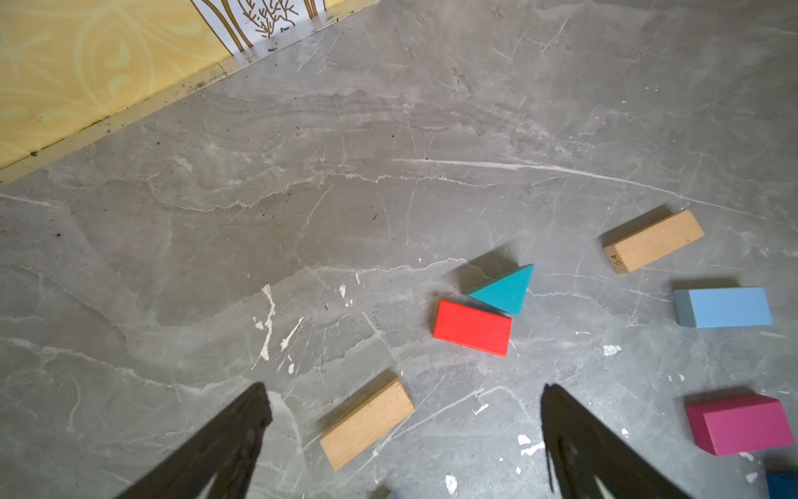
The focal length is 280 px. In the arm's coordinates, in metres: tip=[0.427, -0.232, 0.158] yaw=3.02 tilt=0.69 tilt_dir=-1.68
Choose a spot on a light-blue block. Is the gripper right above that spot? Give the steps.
Light-blue block: at (721, 307)
Where the gripper would land: (403, 347)
Offset right in the picture ≈ 0.254 m
Offset up in the picture ≈ 0.029 m
Picture right, in the arm's axes = (cos(yaw), sin(yaw)) = (cos(3.02), sin(3.02)) = (-0.993, 0.121)
Picture up, in the arm's axes = (-sin(yaw), cos(yaw)) = (-0.121, -0.993)
Move = offset right × picture right + offset up × picture up = 0.254 × (-0.993, 0.121) + 0.029 × (-0.121, -0.993) = (-0.256, 0.002) m
New position = tip + move = (0.427, -0.232) + (-0.256, 0.002) = (0.171, -0.230) m
Length of the move = √((-0.256)² + 0.002²) = 0.256 m
Lined up (within 0.02 m)? 0.256 ≥ 0.02, so no
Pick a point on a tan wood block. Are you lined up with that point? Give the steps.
Tan wood block: at (380, 413)
Where the gripper would land: (403, 347)
Offset right in the picture ≈ -0.019 m
Offset up in the picture ≈ -0.044 m
Picture right, in the arm's axes = (cos(yaw), sin(yaw)) = (cos(3.02), sin(3.02)) = (-0.993, 0.121)
Picture up, in the arm's axes = (-sin(yaw), cos(yaw)) = (-0.121, -0.993)
Move = offset right × picture right + offset up × picture up = -0.019 × (-0.993, 0.121) + (-0.044) × (-0.121, -0.993) = (0.024, 0.041) m
New position = tip + move = (0.427, -0.232) + (0.024, 0.041) = (0.451, -0.191) m
Length of the move = √(0.024² + 0.041²) = 0.048 m
Lined up (within 0.02 m)? 0.048 ≥ 0.02, so no
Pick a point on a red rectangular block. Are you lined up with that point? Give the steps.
Red rectangular block: at (472, 328)
Where the gripper would land: (403, 347)
Offset right in the picture ≈ 0.055 m
Offset up in the picture ≈ 0.016 m
Picture right, in the arm's axes = (cos(yaw), sin(yaw)) = (cos(3.02), sin(3.02)) = (-0.993, 0.121)
Picture up, in the arm's axes = (-sin(yaw), cos(yaw)) = (-0.121, -0.993)
Move = offset right × picture right + offset up × picture up = 0.055 × (-0.993, 0.121) + 0.016 × (-0.121, -0.993) = (-0.057, -0.009) m
New position = tip + move = (0.427, -0.232) + (-0.057, -0.009) = (0.370, -0.241) m
Length of the move = √((-0.057)² + (-0.009)²) = 0.058 m
Lined up (within 0.02 m)? 0.058 ≥ 0.02, so no
